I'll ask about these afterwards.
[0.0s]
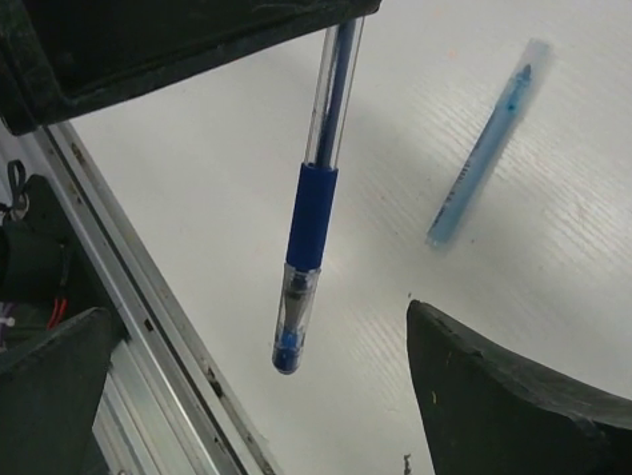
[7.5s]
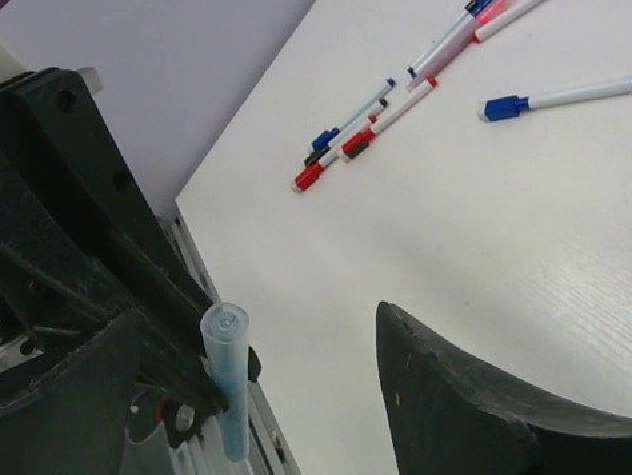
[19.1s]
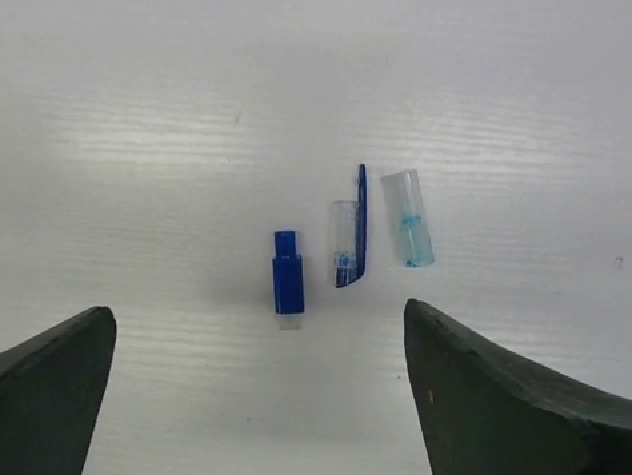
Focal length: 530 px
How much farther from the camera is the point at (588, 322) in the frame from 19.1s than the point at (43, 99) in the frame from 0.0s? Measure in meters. 0.138 m
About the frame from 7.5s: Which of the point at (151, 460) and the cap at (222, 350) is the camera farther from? the point at (151, 460)
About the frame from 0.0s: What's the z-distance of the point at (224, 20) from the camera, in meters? 0.105 m
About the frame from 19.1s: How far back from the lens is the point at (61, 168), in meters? 0.217 m
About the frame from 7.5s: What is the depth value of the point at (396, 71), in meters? 0.528 m
